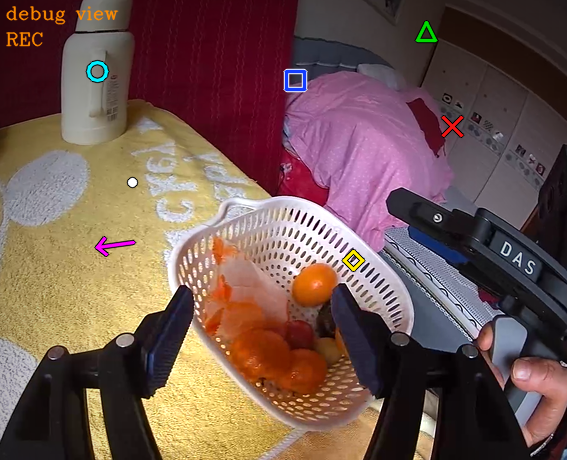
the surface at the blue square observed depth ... 1.34 m.
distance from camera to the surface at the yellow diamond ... 0.24 m.
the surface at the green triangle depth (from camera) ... 2.27 m.
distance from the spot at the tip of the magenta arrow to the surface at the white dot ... 0.11 m.
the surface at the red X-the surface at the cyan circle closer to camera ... The surface at the cyan circle.
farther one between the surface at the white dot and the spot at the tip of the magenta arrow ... The surface at the white dot.
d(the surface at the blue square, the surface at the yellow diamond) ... 1.42 m.
